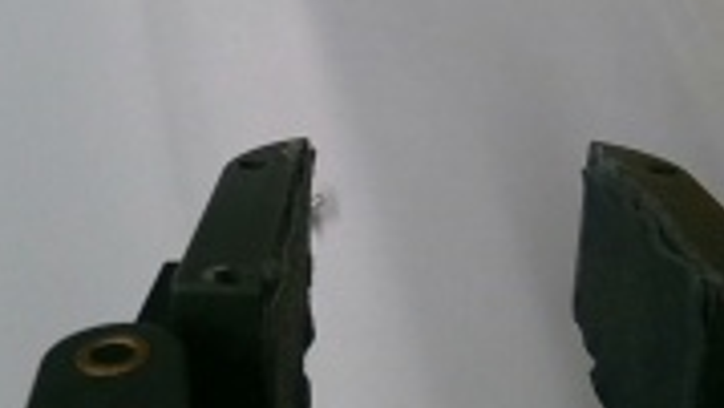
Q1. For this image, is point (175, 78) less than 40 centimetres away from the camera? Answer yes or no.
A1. yes

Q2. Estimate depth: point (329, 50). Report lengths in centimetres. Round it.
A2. roughly 23 centimetres

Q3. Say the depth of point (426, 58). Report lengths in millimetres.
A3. roughly 225 millimetres

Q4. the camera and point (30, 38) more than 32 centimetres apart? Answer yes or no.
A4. no

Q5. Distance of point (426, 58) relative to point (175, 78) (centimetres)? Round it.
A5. roughly 7 centimetres

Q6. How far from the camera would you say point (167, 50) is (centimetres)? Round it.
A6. roughly 24 centimetres

